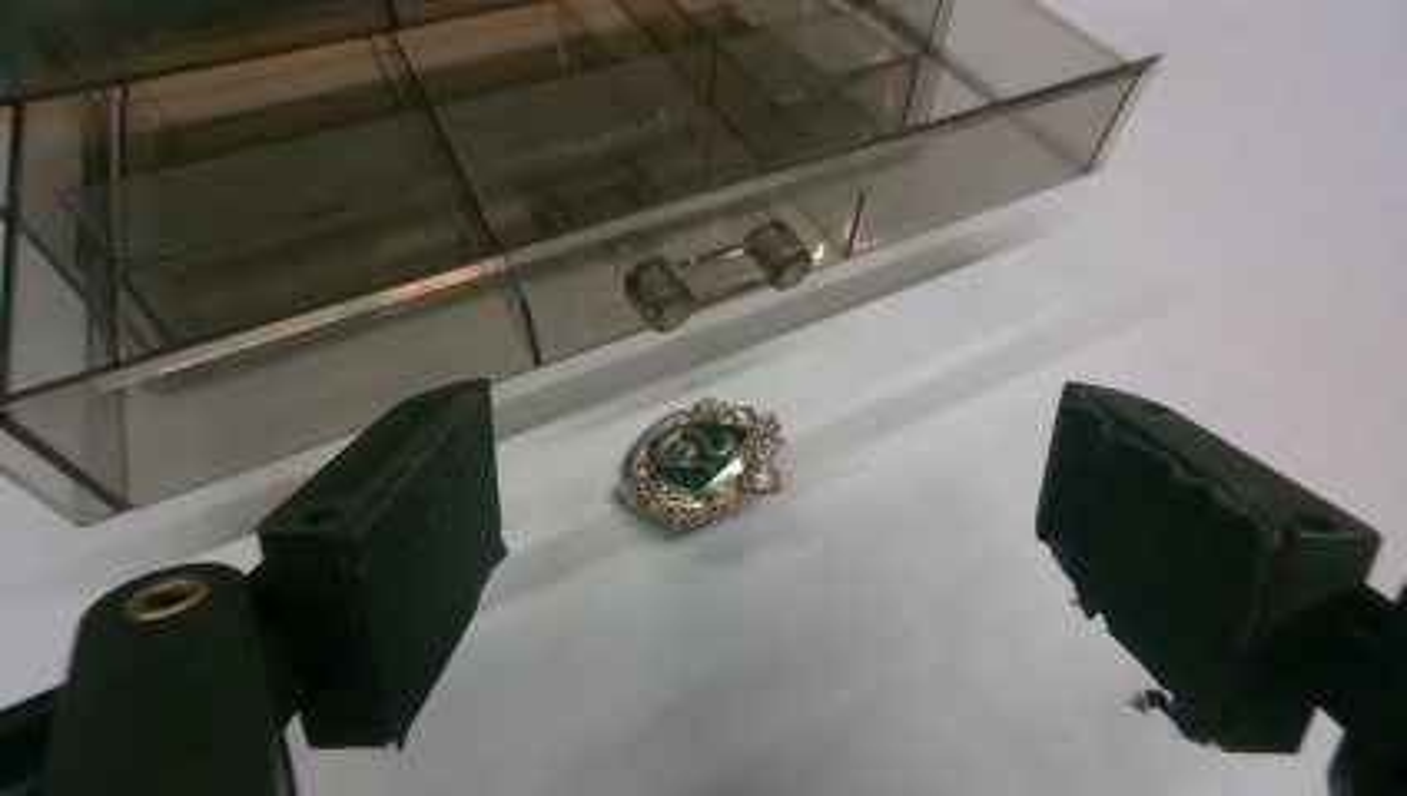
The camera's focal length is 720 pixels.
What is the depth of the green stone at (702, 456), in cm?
16.5
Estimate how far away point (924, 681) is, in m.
0.135
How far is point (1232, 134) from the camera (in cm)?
25.6
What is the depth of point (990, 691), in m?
0.134
